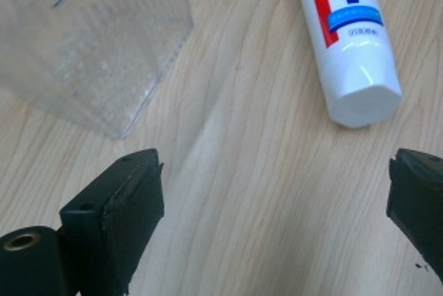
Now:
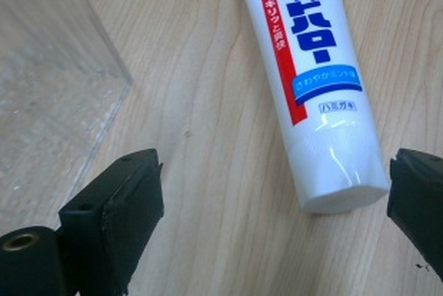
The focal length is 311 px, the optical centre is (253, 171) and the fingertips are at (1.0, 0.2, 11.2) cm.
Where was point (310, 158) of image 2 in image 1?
[339, 69]
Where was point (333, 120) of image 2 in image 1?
[359, 41]
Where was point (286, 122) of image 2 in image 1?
[321, 46]
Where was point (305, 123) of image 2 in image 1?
[336, 44]
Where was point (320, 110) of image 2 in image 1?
[349, 34]
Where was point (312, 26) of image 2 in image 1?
out of view
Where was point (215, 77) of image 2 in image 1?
[261, 26]
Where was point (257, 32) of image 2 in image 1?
out of view
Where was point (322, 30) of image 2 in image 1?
out of view
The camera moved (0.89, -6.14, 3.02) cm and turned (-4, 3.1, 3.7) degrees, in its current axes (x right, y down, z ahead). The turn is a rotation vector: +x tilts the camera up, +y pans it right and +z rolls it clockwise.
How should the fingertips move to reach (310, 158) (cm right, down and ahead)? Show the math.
In image 1: (339, 69)
Lens distortion: small
Corrected for the turn = (339, 69) rotated by (4, -3.1, -3.7) degrees = (316, 41)
Parallax in y = 41 − 158 = -117 px
Pixels from centre = 41 − 171 = -130 px
Depth = (focal length × move down − pixels from centre × move ahead) / parallax = (311 × (-6.14) − (-130) × 3.02) / (-117) = (-1909.54 − (-392.6)) / (-117) = -1516.94 / (-117) = 13.0 cm
Right of the camera = (x − centre x) × depth / focal length = (310 − 253) × 13.0 / 311 = 2.4 cm
Down from the camera = (y − centre y) × depth / focal length = (158 − 171) × 13.0 / 311 = -0.5 cm
Offset = (right, down, depth) − fingertips = (2.4, -0.5, 13.0) − (1.0, 0.2, 11.2) = (1.4, -0.7, 1.8) cm
Between the fingers? no
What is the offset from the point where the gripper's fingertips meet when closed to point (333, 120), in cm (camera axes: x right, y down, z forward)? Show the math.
In image 1: (359, 41)
Lens distortion: small
Corrected for the turn = (359, 41) rotated by (4, -3.1, -3.7) degrees = (334, 11)
Parallax in y = 11 − 120 = -109 px
Pixels from centre = 11 − 171 = -160 px
Depth = (focal length × move down − pixels from centre × move ahead) / parallax = (311 × (-6.14) − (-160) × 3.02) / (-109) = (-1909.54 − (-483.2)) / (-109) = -1426.34 / (-109) = 13.1 cm
Right of the camera = (x − centre x) × depth / focal length = (333 − 253) × 13.1 / 311 = 3.4 cm
Down from the camera = (y − centre y) × depth / focal length = (120 − 171) × 13.1 / 311 = -2.1 cm
Offset = (right, down, depth) − fingertips = (3.4, -2.1, 13.1) − (1.0, 0.2, 11.2) = (2.4, -2.3, 1.9) cm
Between the fingers? no
